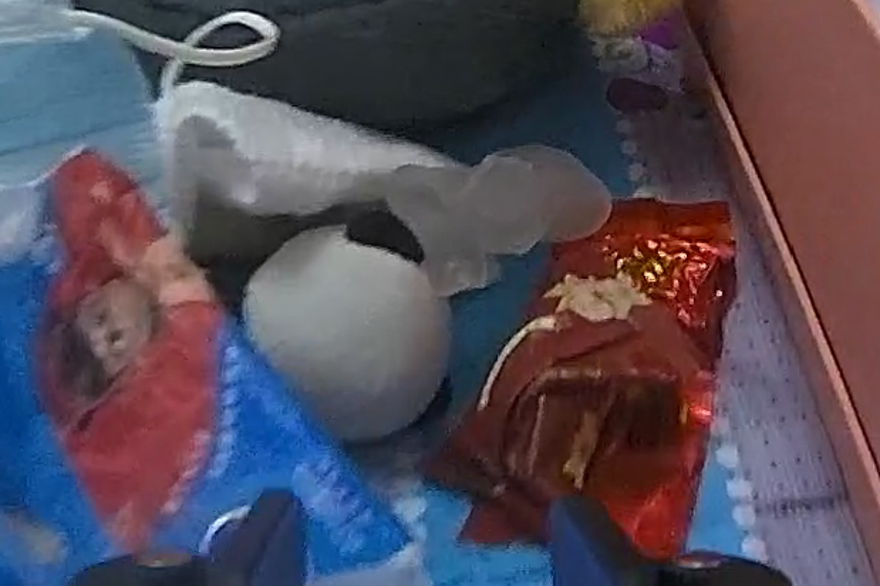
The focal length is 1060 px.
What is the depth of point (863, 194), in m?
0.178
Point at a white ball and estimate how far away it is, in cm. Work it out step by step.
Location: (346, 322)
Endpoints: (287, 244), (423, 412)
Span in pixels = sqrt((423 - 287)^2 + (412 - 244)^2) = 216 px
Actual span ≈ 5.4 cm
Distance = focal length * actual span / span in pixels = 1060 * 5.4 / 216 = 26.5 cm
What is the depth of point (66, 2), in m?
0.238
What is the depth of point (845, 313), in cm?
20.5
